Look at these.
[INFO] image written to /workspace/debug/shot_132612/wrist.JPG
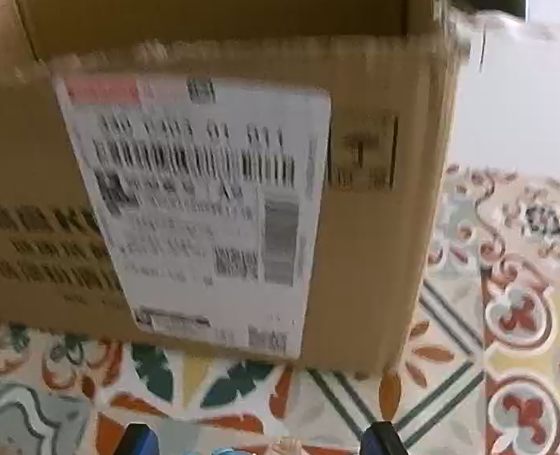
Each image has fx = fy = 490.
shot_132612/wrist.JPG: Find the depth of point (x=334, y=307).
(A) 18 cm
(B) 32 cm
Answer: A
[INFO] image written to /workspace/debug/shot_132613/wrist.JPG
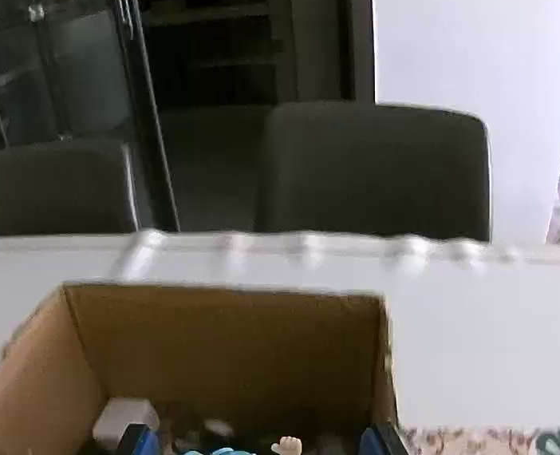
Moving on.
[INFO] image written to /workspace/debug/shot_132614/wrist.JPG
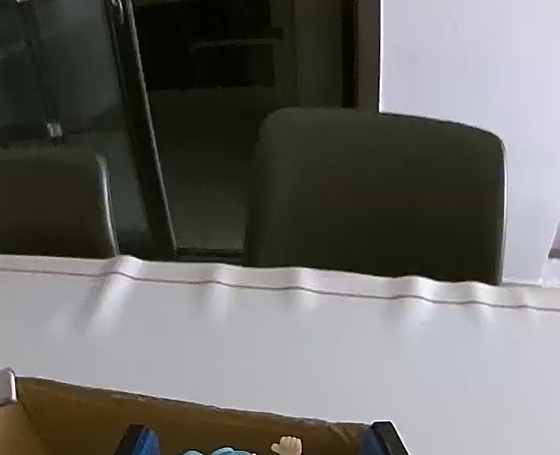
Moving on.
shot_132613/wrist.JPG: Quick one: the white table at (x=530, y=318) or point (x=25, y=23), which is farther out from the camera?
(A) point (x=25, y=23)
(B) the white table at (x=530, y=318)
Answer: A
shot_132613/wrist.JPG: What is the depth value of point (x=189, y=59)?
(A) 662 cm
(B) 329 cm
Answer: B
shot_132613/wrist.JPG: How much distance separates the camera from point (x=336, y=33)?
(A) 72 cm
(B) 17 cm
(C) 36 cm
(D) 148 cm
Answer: D
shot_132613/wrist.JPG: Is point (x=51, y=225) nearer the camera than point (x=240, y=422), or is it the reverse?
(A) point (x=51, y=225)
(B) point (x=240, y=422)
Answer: B
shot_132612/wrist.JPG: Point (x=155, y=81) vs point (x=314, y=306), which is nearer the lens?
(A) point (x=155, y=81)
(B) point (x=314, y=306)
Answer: A
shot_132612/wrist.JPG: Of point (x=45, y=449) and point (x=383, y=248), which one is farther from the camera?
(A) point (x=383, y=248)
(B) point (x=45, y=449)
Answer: B
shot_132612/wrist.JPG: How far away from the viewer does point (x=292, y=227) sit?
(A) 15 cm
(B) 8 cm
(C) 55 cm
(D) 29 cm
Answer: A
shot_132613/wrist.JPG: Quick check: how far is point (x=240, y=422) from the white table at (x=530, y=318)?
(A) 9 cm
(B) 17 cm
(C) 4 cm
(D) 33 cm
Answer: D
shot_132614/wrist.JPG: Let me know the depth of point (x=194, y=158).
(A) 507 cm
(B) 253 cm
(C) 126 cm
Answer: B
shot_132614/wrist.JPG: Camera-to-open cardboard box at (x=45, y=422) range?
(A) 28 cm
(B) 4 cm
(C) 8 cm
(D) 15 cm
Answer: A
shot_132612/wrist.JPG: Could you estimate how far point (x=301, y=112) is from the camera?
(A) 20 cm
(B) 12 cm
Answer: B
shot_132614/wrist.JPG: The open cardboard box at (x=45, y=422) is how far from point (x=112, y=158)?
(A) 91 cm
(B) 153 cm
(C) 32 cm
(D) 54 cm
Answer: B
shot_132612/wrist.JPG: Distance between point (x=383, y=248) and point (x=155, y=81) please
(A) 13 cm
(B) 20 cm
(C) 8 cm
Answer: C
